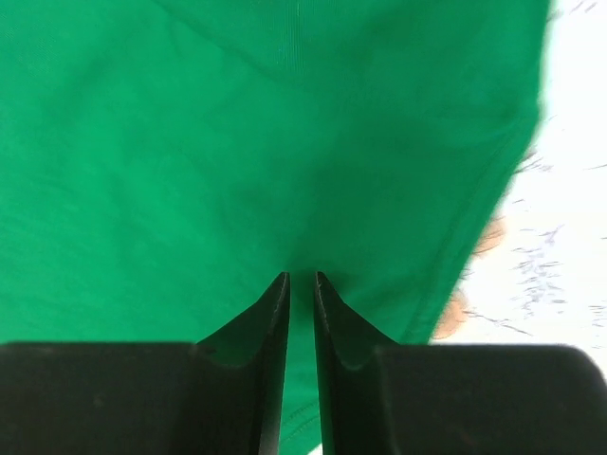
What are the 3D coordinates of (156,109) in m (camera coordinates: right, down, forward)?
(-0.056, -0.046, 0.141)

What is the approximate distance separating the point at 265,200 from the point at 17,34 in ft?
0.349

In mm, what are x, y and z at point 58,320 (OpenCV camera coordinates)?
(-126, 46, 189)

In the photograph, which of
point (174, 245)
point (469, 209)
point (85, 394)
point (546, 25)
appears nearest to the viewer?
point (85, 394)

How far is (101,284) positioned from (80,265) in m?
0.013

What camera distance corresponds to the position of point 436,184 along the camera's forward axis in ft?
0.446

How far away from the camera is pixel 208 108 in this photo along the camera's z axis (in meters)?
0.138

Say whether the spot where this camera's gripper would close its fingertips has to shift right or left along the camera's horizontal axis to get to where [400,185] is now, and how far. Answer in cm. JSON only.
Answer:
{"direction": "right", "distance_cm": 3.7}

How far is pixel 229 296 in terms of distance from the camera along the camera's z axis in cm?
17.0

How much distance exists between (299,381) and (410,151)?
0.123 m

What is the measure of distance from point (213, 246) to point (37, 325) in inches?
4.48

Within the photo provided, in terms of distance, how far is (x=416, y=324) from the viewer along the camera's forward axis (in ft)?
0.532

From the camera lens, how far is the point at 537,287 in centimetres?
14.9

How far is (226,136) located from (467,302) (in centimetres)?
11.9

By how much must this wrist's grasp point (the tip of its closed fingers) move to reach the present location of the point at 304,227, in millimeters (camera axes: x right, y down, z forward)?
(2, -21, 0)

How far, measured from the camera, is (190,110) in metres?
0.139

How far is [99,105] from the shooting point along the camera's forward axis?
14.2 centimetres

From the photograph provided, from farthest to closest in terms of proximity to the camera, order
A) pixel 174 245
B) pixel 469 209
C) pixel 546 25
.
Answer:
pixel 174 245
pixel 469 209
pixel 546 25

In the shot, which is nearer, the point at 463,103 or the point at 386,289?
the point at 463,103

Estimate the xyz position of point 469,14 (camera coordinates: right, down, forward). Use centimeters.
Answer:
(5.1, -6.7, 11.3)

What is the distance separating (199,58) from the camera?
131mm

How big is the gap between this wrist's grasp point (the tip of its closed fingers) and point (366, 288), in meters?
0.028

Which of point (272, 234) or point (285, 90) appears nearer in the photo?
point (285, 90)

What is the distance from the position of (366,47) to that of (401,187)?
0.049 m

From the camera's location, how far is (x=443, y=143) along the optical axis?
5.13 inches

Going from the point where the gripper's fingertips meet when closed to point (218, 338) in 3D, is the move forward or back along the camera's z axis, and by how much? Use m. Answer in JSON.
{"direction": "back", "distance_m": 0.066}

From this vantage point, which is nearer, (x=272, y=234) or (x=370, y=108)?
(x=370, y=108)
